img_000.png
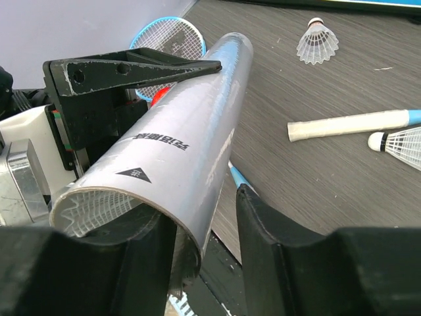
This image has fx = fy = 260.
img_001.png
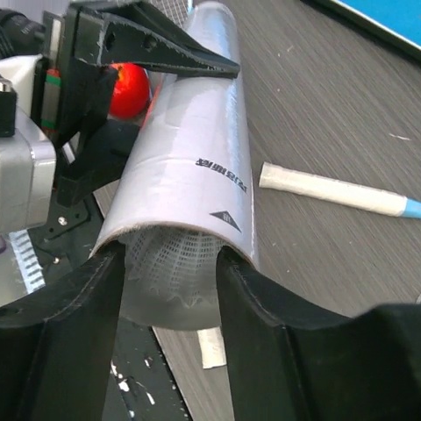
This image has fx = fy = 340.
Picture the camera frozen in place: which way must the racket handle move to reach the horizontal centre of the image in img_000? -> Left
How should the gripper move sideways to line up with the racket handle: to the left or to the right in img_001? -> Right
